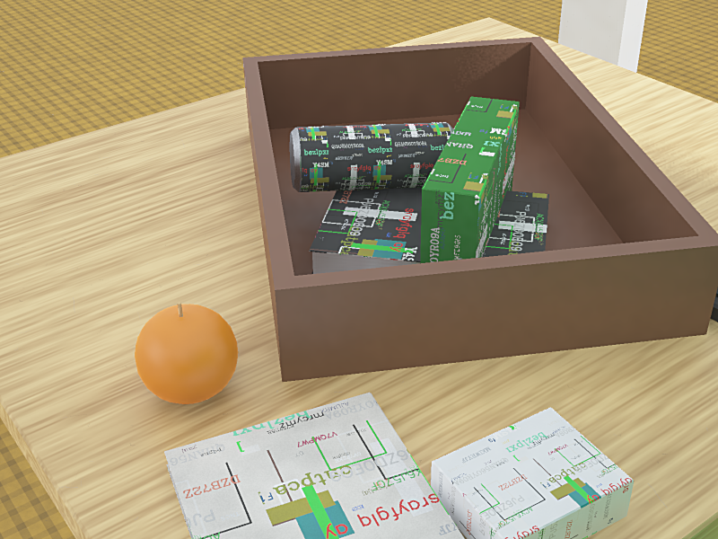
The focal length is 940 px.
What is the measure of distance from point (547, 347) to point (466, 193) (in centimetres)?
12.0

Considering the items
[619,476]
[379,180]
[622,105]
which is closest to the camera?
[619,476]

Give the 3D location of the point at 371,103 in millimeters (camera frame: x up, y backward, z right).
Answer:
(167, -951, 12)

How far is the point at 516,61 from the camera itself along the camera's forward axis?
95.0 cm

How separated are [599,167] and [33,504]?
1.397 metres

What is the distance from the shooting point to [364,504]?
525mm

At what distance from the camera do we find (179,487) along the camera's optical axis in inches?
21.16

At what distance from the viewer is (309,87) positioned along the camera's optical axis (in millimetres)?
931

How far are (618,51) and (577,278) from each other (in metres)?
1.259

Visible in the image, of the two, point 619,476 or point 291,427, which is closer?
point 619,476

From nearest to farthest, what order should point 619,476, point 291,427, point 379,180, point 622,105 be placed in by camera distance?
point 619,476, point 291,427, point 379,180, point 622,105

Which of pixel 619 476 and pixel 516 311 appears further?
pixel 516 311

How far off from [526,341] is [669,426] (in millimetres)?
108

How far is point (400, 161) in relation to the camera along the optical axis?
2.498 ft

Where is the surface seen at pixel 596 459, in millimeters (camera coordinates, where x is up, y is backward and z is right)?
(-106, -526, 132)

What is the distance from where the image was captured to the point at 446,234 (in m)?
0.668

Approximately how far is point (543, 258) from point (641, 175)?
0.152 meters

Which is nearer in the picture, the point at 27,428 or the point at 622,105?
the point at 27,428

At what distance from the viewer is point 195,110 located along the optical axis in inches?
39.34

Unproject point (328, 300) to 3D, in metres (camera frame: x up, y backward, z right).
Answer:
(-0.020, -0.600, -0.020)

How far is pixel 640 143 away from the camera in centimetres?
91.7

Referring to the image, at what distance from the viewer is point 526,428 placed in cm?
54.7

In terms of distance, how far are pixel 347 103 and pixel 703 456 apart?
0.519 meters
